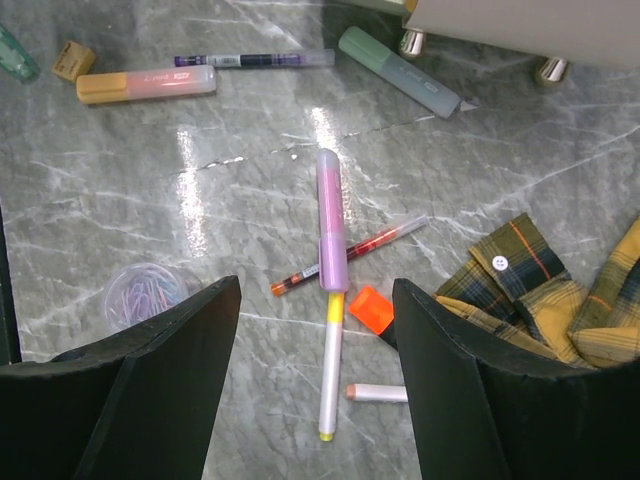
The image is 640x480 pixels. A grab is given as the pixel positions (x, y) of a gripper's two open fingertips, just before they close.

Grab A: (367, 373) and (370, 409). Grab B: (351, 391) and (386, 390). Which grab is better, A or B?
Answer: A

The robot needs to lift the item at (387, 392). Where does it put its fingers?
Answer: [[370, 370], [370, 411]]

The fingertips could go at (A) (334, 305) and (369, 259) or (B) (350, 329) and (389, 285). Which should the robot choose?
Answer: B

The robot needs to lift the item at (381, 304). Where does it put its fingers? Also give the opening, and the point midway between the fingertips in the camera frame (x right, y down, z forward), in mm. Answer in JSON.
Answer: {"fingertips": [[358, 336], [396, 292]], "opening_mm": 48, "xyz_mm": [41, 63, 324]}

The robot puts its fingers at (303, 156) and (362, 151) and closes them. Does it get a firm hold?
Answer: No

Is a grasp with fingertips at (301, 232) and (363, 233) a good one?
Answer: Yes

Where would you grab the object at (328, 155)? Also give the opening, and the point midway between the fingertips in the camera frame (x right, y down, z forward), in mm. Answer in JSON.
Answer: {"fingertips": [[307, 222], [356, 219]], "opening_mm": 41, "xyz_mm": [4, -14, 330]}

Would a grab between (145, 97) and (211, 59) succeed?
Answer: No

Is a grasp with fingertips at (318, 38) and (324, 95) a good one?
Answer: No

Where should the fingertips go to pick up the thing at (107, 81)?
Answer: [[208, 47], [212, 106]]

